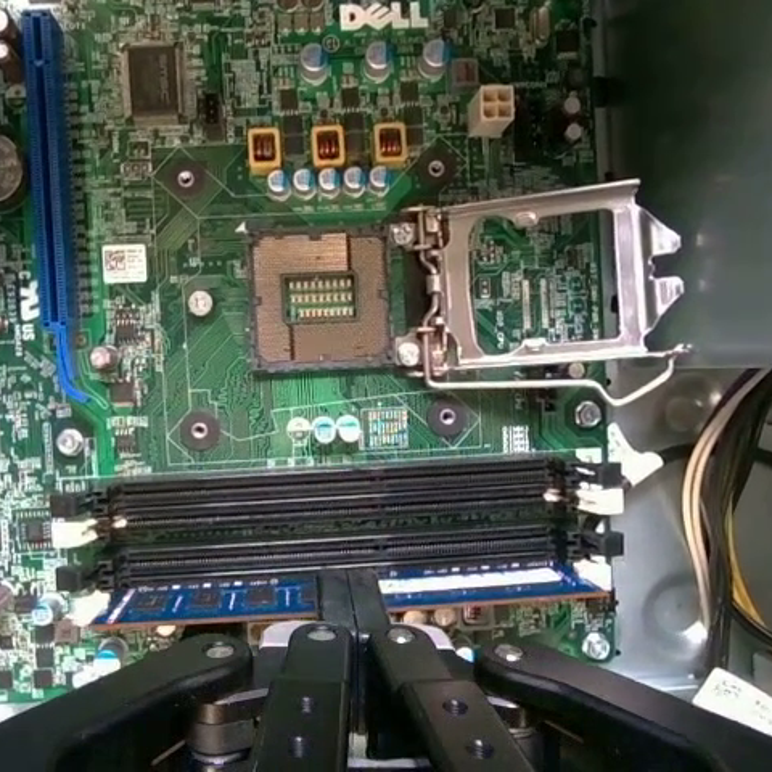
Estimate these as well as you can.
**Question:** Measure the straight-line distance from the green motherboard at pixel (187, 370) to the ram at pixel (205, 602).
**Answer:** 67 mm

**Question:** Quick one: is the empty processor socket under 61 mm wide?
**Answer:** Yes

**Question:** Say the depth of the green motherboard.
**Answer:** 190 mm

**Question:** what depth is the empty processor socket at
**Answer:** 190 mm

